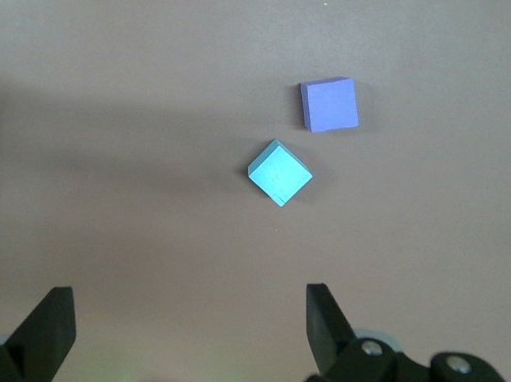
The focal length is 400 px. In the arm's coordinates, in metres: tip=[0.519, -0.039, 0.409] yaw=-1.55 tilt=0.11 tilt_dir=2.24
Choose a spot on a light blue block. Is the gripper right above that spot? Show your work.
Light blue block: pixel (277, 170)
Where the gripper would land: (232, 135)
Gap right in the image ≈ 0.061 m
Gap up in the image ≈ -0.038 m
Image right, in the arm's axes = (cos(yaw), sin(yaw)) = (cos(-1.55), sin(-1.55)) = (0.021, -1.000)
Image up, in the arm's axes = (-sin(yaw), cos(yaw)) = (1.000, 0.021)
Move = gap right * image right + gap up * image up = 0.061 * (0.021, -1.000) + (-0.038) * (1.000, 0.021) = (-0.037, -0.062) m
Target = tip + move = (0.519, -0.039) + (-0.037, -0.062) = (0.482, -0.101) m
Distance to move = sqrt((-0.037)^2 + (-0.062)^2) = 0.072 m
Lined up (within 0.02 m)? 0.072 >= 0.02, so no
